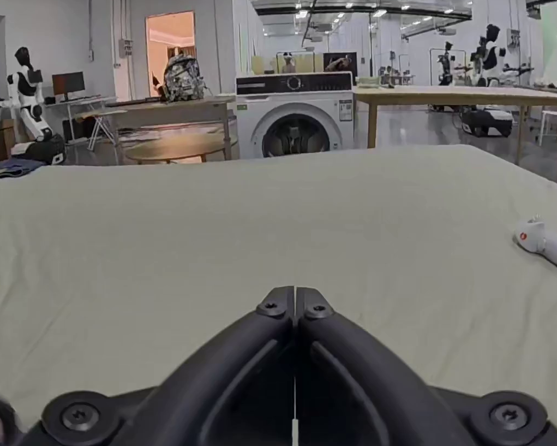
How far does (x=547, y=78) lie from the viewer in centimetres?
324.2

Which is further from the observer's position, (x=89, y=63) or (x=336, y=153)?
(x=89, y=63)

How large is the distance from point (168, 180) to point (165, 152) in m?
1.02

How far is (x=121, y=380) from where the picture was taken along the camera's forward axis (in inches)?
11.51

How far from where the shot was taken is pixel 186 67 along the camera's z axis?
1.57m

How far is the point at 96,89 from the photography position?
5146mm

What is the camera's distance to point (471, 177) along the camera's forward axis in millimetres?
726

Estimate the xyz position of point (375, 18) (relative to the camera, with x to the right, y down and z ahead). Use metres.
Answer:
(2.503, -5.145, 6.473)

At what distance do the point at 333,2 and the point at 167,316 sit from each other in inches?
354.52

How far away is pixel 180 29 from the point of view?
5613 mm

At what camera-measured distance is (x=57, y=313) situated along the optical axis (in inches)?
14.57

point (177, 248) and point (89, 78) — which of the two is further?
point (89, 78)

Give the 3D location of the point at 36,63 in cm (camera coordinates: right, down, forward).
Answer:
(-424.4, -242.6, 377.1)

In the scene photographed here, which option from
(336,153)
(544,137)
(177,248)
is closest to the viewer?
(177,248)

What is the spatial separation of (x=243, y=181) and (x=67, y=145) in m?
5.40

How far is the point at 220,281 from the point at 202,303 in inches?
2.04

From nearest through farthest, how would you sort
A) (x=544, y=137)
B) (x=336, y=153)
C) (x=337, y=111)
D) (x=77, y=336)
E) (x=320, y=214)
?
(x=77, y=336) < (x=320, y=214) < (x=336, y=153) < (x=337, y=111) < (x=544, y=137)

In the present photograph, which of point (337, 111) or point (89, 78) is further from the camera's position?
point (89, 78)

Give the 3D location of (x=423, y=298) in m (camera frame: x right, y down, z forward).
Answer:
(0.185, 0.106, 0.374)

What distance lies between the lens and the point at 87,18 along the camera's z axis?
4.51m

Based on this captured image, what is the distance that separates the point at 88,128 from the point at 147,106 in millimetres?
4327

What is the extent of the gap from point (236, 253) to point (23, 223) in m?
0.55

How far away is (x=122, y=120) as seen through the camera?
162.9 cm
